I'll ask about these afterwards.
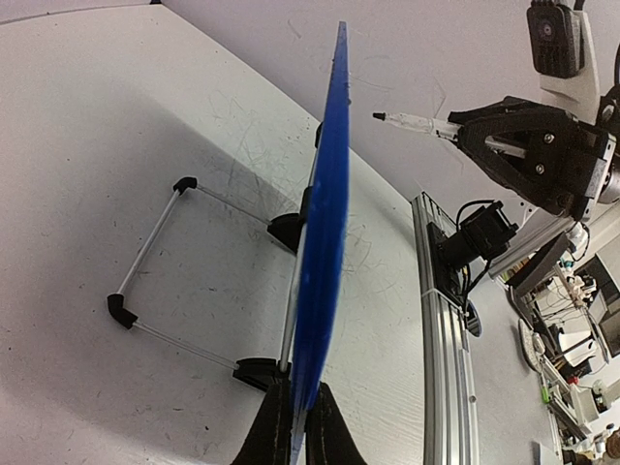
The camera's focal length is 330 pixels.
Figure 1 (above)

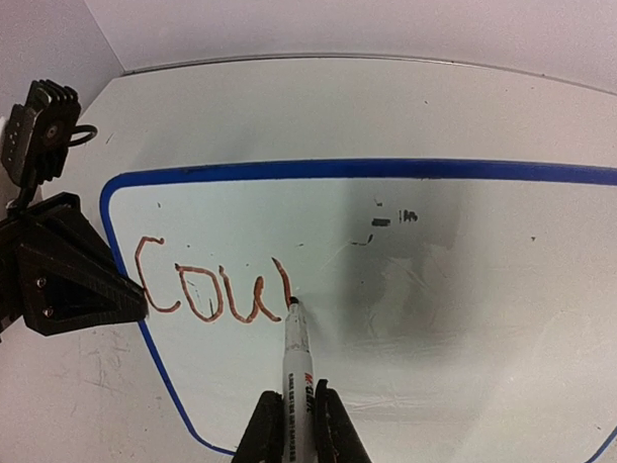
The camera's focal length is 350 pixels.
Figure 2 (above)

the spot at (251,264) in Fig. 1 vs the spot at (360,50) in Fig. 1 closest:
The spot at (251,264) in Fig. 1.
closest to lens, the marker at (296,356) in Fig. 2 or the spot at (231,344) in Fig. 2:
The marker at (296,356) in Fig. 2.
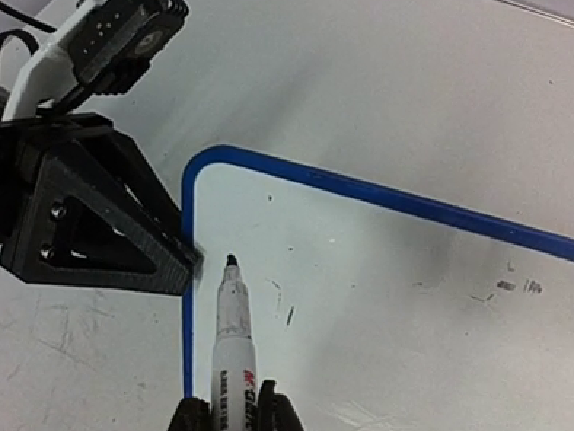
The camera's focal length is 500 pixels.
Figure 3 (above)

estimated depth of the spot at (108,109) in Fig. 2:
58 cm.
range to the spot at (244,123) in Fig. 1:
46 cm.
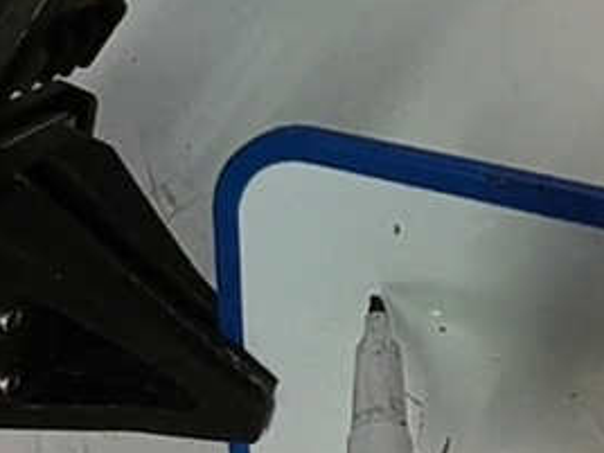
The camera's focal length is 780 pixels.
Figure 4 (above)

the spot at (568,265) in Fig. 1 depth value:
177 cm.
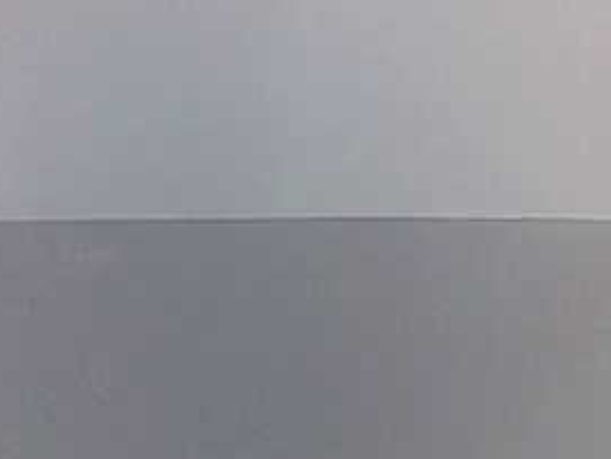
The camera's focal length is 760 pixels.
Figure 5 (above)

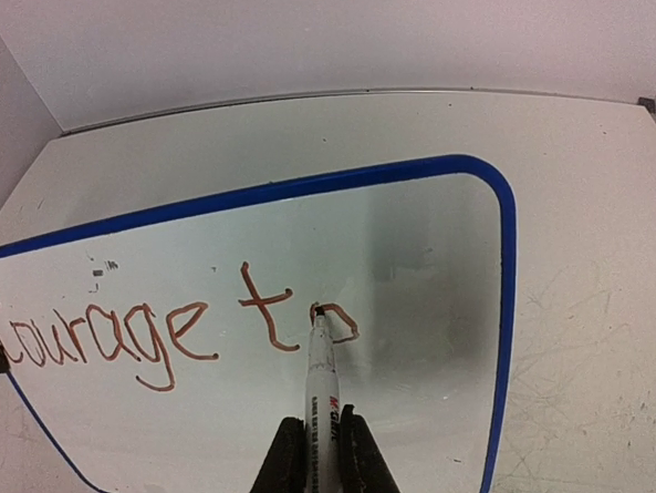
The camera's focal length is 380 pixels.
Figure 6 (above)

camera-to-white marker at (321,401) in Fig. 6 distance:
10 cm.
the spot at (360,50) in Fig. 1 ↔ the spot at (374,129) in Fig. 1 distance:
16 cm.
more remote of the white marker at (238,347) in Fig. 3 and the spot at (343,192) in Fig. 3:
The spot at (343,192) in Fig. 3.
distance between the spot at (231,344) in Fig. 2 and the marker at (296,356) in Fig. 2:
7 cm.
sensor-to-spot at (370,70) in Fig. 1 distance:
59 cm.
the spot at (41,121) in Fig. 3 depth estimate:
21 cm.
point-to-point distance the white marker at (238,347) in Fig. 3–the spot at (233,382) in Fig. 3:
1 cm.
